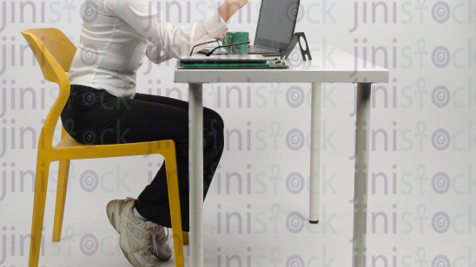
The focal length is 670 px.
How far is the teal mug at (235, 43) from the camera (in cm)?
219.1
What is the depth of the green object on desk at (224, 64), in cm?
180.8
